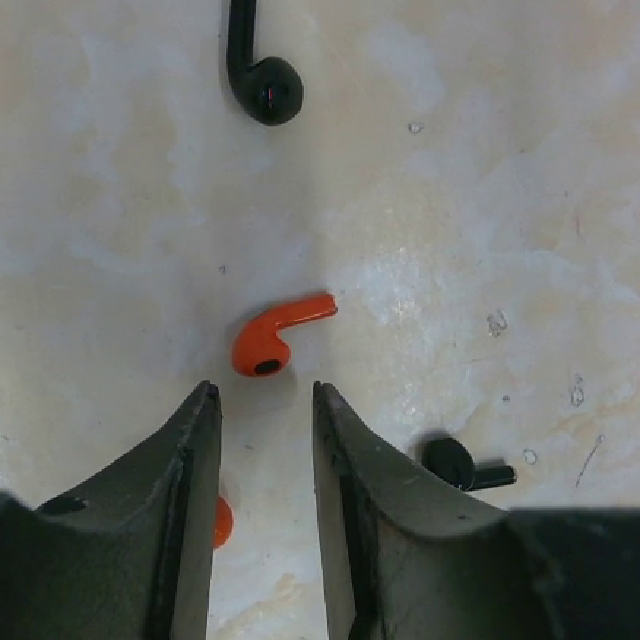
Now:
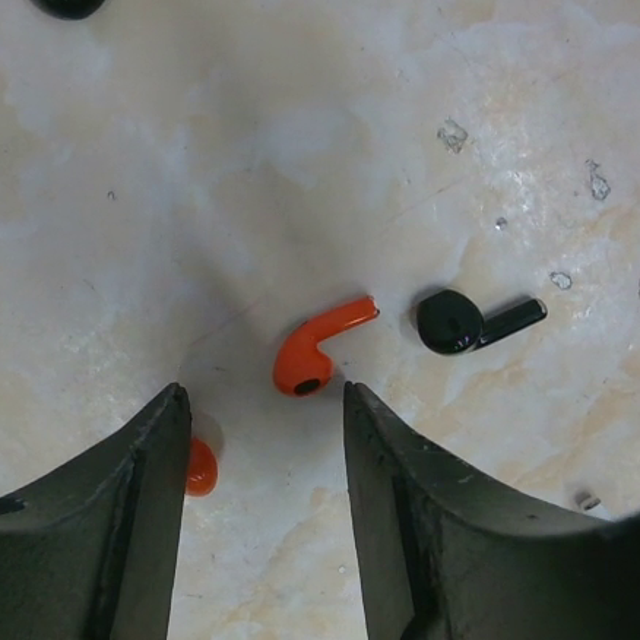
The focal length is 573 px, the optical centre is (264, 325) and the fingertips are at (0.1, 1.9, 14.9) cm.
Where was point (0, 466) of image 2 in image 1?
[2, 477]
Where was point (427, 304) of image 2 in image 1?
[435, 445]
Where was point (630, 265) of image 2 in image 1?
[578, 460]
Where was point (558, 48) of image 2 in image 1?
[585, 289]
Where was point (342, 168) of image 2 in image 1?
[412, 317]
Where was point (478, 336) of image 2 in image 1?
[470, 484]
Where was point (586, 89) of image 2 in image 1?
[592, 324]
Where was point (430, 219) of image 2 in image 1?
[460, 380]
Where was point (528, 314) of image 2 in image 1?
[502, 477]
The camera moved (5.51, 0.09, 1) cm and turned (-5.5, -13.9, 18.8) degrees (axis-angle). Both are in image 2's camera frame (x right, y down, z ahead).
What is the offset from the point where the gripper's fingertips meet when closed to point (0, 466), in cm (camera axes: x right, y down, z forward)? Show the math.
Same point in image 1: (2, 477)
Lens distortion: small
With the camera's turn undone = (2, 477) rotated by (5.5, 13.9, -18.8) degrees = (205, 460)
Shift in x = 205 − 0 = 205 px
Pixels from centre = 205 − 264 = -59 px
Depth = (focal length × move right − pixels from centre × move ahead) / shift = (573 × 5.51 − (-59) × 1) / 205 = (3157.23 − (-59)) / 205 = 3216.23 / 205 = 15.7 cm
Right of the camera = (x − centre x) × depth / focal length = (0 − 264) × 15.7 / 573 = -7.2 cm
Down from the camera = (y − centre y) × depth / focal length = (466 − 325) × 15.7 / 573 = 3.9 cm
Offset = (right, down, depth) − fingertips = (-7.2, 3.9, 15.7) − (0.1, 1.9, 14.9) = (-7.3, 2.0, 0.8) cm
Would the fingertips close on that exact spot? no
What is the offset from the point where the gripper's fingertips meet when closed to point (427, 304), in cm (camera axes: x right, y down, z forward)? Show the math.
Same point in image 1: (435, 445)
Lens distortion: small
With the camera's turn undone = (435, 445) rotated by (5.5, 13.9, -18.8) degrees = (621, 308)
Shift in x = 621 − 427 = 194 px
Pixels from centre = 621 − 264 = 357 px
Depth = (focal length × move right − pixels from centre × move ahead) / shift = (573 × 5.51 − 357 × 1) / 194 = (3157.23 − 357) / 194 = 2800.23 / 194 = 14.4 cm
Right of the camera = (x − centre x) × depth / focal length = (427 − 264) × 14.4 / 573 = 4.1 cm
Down from the camera = (y − centre y) × depth / focal length = (304 − 325) × 14.4 / 573 = -0.5 cm
Offset = (right, down, depth) − fingertips = (4.1, -0.5, 14.4) − (0.1, 1.9, 14.9) = (4.0, -2.4, -0.5) cm
Would the fingertips close on that exact spot? no
